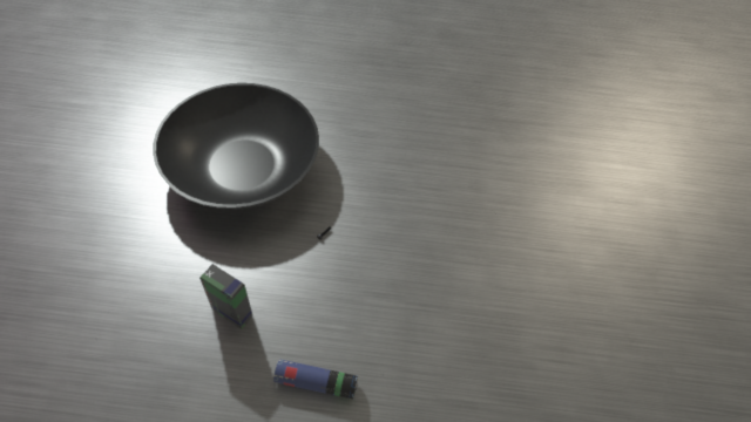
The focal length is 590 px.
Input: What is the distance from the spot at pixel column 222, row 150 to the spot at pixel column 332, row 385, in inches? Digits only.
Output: 10.7
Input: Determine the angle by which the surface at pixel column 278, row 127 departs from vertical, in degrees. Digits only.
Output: 51
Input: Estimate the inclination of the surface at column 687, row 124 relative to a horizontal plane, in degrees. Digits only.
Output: 0
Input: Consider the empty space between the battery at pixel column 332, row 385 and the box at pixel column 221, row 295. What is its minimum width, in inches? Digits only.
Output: 1.8
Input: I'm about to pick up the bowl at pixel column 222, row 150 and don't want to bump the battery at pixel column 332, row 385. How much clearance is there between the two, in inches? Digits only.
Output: 5.4
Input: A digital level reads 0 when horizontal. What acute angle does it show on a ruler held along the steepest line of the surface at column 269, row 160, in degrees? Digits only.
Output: 0
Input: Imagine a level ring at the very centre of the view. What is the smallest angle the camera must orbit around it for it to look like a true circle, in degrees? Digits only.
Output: 35
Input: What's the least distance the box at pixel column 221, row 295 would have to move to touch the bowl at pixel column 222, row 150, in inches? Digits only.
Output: 2.6
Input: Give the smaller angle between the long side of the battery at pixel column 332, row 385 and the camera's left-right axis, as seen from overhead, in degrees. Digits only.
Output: 11
